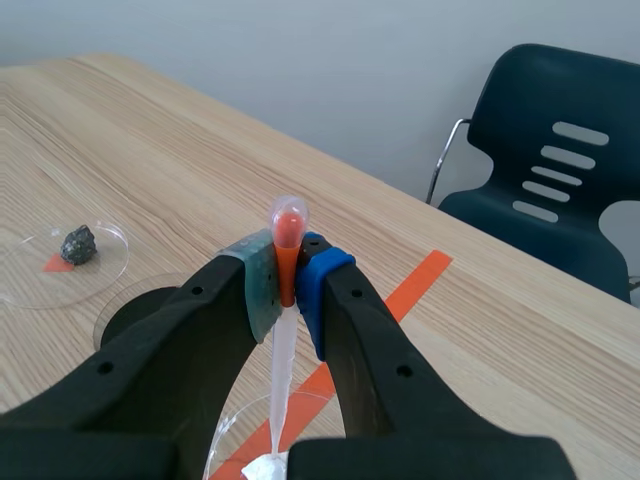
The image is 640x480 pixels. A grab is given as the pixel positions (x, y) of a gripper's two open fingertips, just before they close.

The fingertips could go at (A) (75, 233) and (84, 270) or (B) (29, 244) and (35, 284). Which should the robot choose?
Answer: A

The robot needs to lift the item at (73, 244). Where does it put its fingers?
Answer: [[28, 271], [126, 233]]

